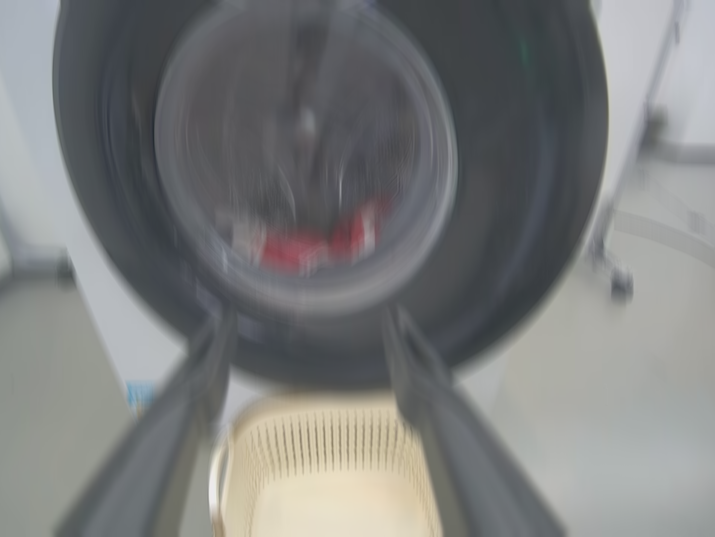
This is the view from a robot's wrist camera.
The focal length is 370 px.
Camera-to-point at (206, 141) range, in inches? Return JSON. {"result_in": 14.7}
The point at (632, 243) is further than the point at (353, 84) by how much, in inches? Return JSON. {"result_in": 44.4}
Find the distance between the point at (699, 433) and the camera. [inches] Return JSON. {"result_in": 27.7}
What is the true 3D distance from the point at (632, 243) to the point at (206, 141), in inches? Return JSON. {"result_in": 65.5}
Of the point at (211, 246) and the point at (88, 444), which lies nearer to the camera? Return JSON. {"result": "point at (211, 246)"}
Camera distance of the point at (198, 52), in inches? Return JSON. {"result_in": 12.6}
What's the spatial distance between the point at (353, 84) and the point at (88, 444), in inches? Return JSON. {"result_in": 25.2}
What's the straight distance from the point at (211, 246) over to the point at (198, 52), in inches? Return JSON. {"result_in": 7.5}
